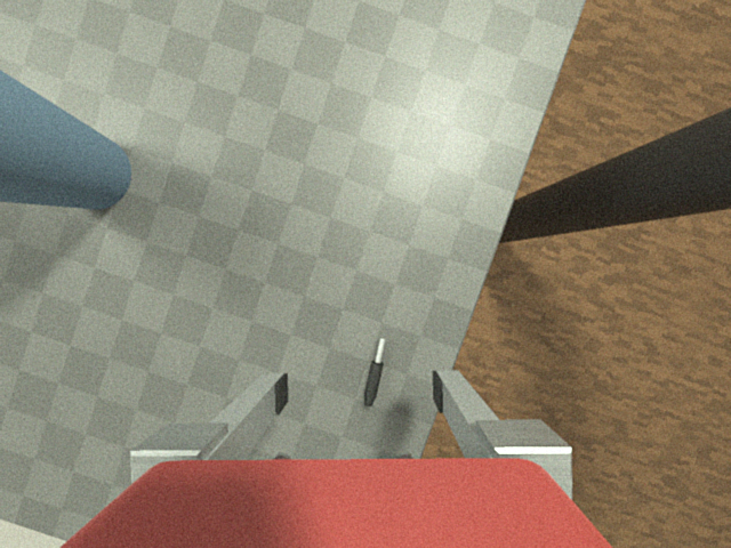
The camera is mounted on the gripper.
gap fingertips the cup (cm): 20.5
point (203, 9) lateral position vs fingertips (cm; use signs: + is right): -11.4
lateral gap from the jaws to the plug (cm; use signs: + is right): 0.8
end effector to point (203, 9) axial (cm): 4.5
